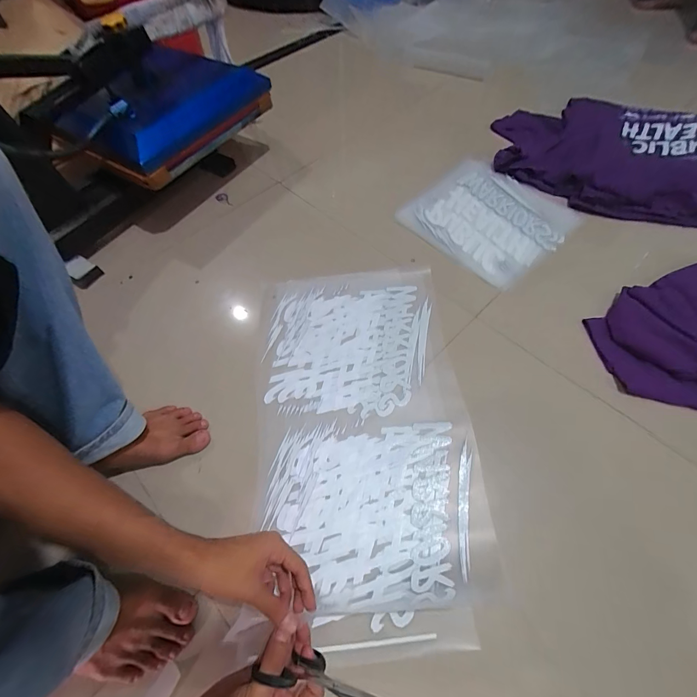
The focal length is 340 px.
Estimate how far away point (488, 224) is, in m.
0.766
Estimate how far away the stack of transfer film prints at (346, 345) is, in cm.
62.2
